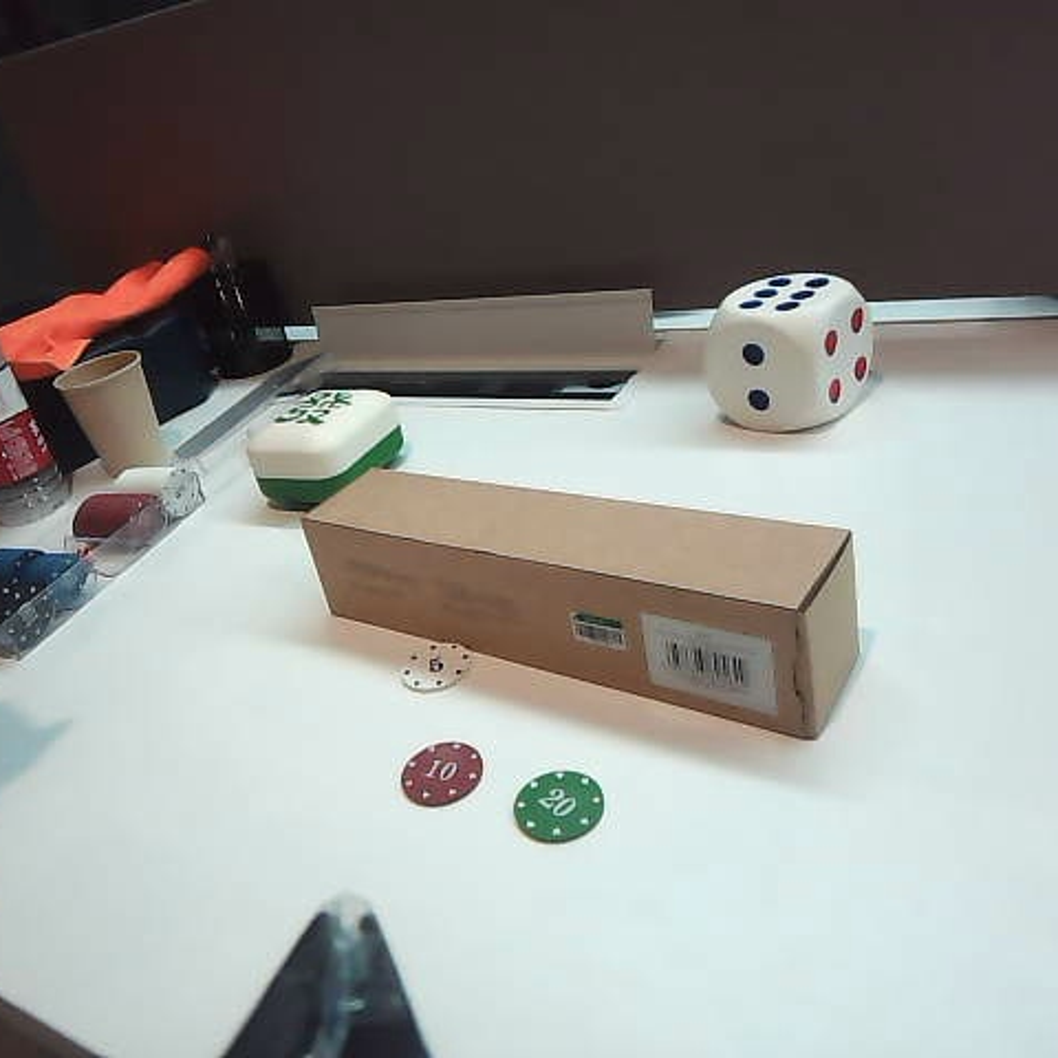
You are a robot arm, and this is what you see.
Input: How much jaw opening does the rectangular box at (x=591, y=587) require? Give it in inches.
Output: About 3.6 in
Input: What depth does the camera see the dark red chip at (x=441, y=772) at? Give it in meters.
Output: About 0.462 m
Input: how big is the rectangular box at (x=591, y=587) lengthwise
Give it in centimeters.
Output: About 29.2 cm
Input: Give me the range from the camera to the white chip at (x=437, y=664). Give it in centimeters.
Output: About 53.4 cm
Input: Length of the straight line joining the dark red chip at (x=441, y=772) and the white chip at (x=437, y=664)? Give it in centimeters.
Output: About 8.2 cm
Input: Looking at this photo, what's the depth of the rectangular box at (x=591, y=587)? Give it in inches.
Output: About 18.1 in
